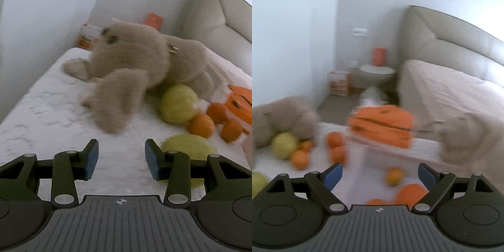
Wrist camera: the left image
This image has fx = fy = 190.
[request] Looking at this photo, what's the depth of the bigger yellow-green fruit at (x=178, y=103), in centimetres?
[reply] Around 26.3 centimetres.
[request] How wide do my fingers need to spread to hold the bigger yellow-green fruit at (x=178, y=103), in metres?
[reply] 0.063 metres
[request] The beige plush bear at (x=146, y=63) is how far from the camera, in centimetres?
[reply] Around 24.4 centimetres.
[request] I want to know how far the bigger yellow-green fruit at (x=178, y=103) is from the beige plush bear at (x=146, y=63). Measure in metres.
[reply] Around 0.073 metres.
